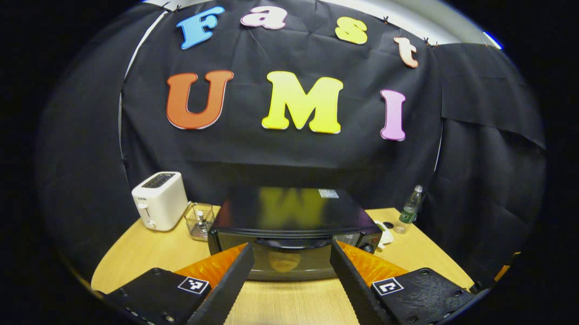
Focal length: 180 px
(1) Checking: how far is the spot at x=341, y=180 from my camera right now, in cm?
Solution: The depth is 71.5 cm.
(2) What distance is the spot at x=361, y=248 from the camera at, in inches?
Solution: Estimated at 9.9 in.
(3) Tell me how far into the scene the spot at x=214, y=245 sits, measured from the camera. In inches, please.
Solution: That's 9.3 in.
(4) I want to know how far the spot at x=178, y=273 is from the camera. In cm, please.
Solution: Somewhere near 7.0 cm.
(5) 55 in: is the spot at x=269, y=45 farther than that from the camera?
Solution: no
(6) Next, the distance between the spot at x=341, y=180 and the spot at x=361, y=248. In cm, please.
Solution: Roughly 48.0 cm.
